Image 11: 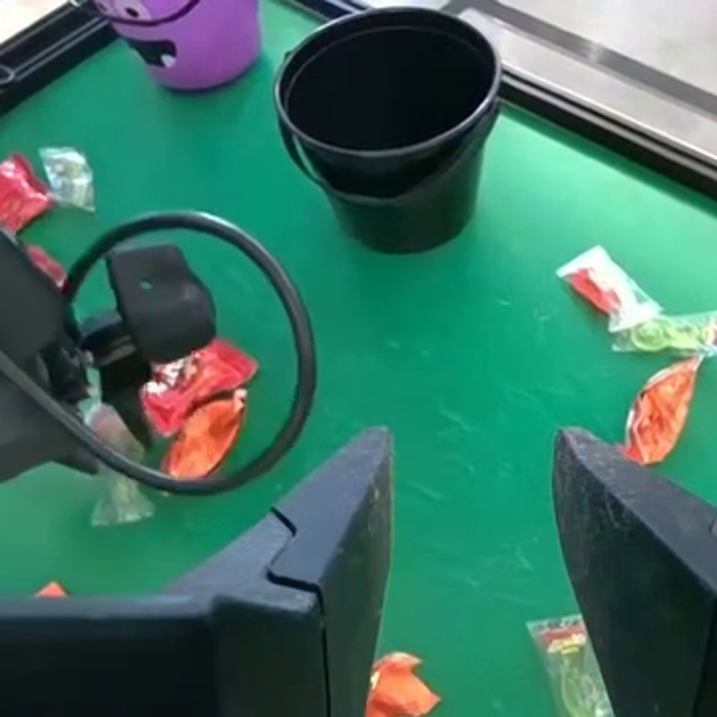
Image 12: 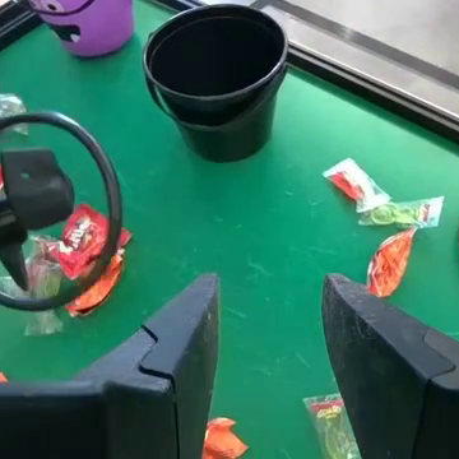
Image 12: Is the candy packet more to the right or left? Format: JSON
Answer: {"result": "right"}
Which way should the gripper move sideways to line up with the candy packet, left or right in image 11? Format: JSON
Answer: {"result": "right"}
